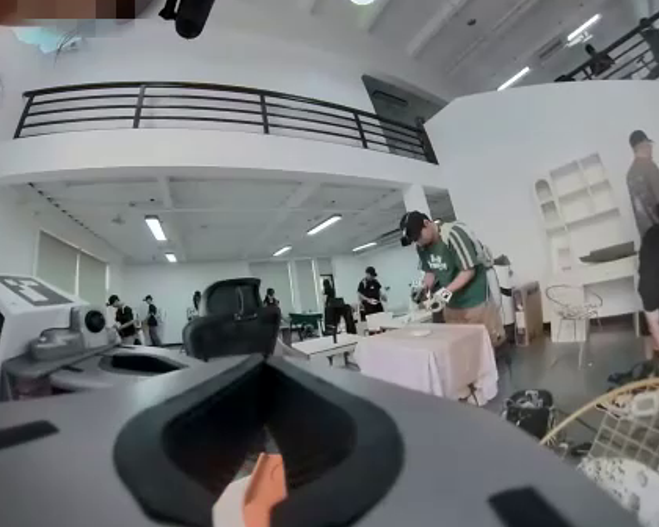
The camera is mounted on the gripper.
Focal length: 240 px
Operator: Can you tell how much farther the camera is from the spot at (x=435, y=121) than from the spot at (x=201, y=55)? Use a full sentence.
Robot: Measured from the camera, the spot at (x=435, y=121) sits behind the spot at (x=201, y=55) by 4.2 ft.
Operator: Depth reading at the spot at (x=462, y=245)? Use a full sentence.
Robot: Seen from the camera, the spot at (x=462, y=245) lies at a depth of 5.7 ft.
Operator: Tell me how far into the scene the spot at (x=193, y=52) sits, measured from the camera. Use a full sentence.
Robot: From the viewpoint of this photo, the spot at (x=193, y=52) is 7.2 ft away.
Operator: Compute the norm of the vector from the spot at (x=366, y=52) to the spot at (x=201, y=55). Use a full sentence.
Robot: Measured in 3D, the distance from the spot at (x=366, y=52) to the spot at (x=201, y=55) is 10.0 ft.
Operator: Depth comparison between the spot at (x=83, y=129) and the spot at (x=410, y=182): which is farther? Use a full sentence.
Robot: In this photo, of the spot at (x=83, y=129) and the spot at (x=410, y=182), the more distant one is the spot at (x=410, y=182).
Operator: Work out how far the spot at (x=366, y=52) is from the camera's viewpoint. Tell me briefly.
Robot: The spot at (x=366, y=52) sits 11.8 ft from the camera.
